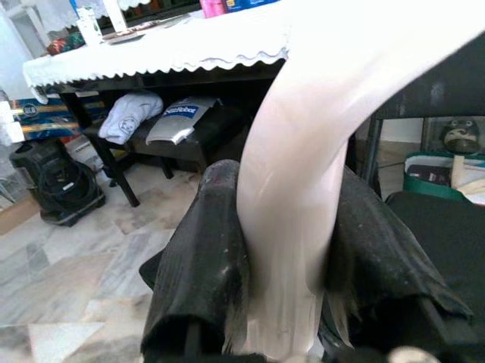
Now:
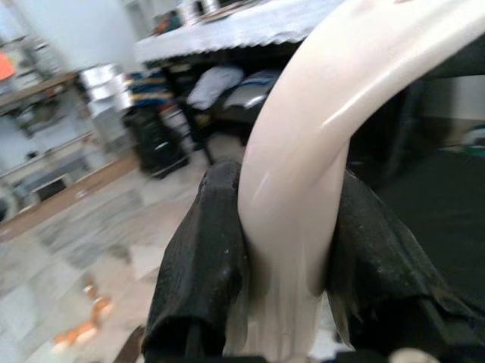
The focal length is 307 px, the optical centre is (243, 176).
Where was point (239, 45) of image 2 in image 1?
[161, 69]
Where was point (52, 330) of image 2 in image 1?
out of view
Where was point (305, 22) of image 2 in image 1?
[237, 46]
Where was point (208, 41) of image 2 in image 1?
[120, 64]
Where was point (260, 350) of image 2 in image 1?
moved
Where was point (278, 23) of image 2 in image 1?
[206, 46]
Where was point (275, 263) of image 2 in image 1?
moved
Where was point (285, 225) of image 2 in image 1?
moved
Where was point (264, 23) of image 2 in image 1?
[188, 46]
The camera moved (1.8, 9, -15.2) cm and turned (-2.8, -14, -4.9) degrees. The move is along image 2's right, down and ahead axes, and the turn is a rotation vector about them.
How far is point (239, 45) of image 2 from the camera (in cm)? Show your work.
Match in image 1: (161, 69)
Lens distortion: small
With the camera's turn undone = (161, 69) rotated by (2.8, 14, 4.9) degrees = (247, 52)
Disparity in x = 247 - 239 = 8 px, too small to triangulate
Depth ≈ 112.2 cm
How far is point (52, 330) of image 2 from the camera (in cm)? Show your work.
Match in image 1: out of view, so can't triangulate
Depth ≈ 105.1 cm
